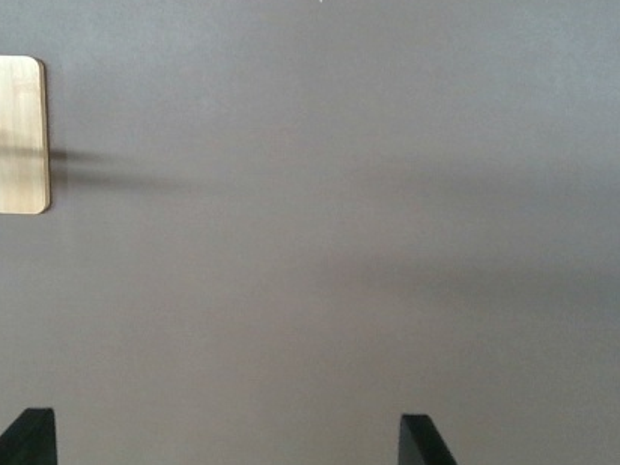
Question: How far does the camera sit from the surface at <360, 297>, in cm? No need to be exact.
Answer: 63cm

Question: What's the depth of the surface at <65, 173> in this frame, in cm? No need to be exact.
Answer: 59cm

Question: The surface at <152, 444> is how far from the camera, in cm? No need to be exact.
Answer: 67cm

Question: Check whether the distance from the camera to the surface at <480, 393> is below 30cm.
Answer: no

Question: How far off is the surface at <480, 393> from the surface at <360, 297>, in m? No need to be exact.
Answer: 0.18m

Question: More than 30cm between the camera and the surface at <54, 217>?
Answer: yes

